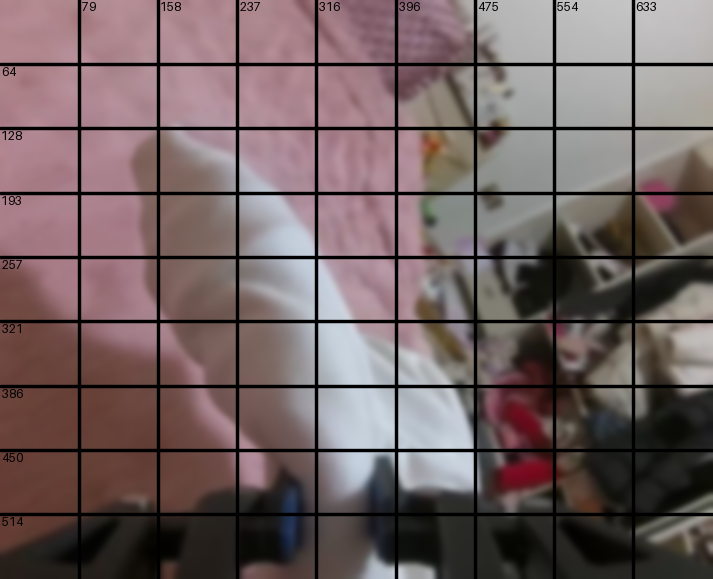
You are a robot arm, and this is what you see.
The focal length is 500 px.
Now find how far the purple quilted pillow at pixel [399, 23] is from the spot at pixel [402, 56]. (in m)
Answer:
0.11 m
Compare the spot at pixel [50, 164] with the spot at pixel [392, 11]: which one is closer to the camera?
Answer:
The spot at pixel [50, 164]
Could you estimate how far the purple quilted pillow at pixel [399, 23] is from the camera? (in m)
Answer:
1.34 m
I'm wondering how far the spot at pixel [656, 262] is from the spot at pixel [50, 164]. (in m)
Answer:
2.48 m
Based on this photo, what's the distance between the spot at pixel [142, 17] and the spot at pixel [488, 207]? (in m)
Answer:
2.00 m
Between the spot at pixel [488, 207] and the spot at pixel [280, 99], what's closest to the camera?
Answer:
The spot at pixel [280, 99]
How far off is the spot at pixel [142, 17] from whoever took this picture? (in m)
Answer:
0.57 m
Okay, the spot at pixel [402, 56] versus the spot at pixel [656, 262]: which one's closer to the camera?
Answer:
The spot at pixel [402, 56]
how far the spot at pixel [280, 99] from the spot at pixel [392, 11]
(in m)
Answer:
0.66 m
